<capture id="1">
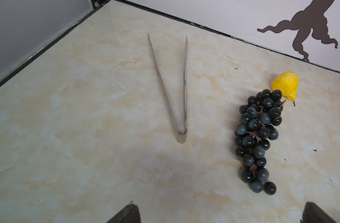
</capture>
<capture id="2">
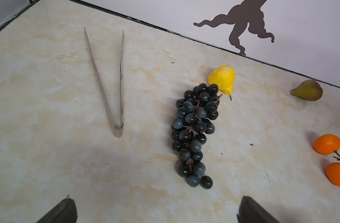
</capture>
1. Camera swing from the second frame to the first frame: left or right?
left
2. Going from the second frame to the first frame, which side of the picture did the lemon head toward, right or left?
right
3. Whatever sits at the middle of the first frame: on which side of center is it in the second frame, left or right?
left
